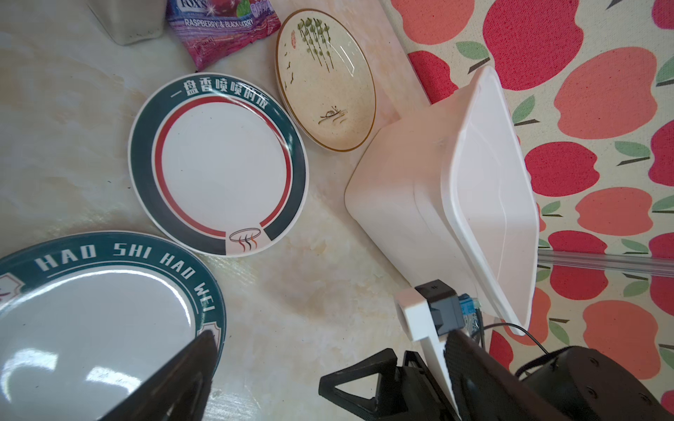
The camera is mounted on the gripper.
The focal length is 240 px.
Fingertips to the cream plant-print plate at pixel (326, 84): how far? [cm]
33.7 cm
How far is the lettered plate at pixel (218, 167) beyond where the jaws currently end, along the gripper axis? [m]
0.181 m
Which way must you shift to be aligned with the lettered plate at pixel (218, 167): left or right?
left
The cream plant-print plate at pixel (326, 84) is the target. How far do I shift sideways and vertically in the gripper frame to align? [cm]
0.9 cm left and 8.2 cm up
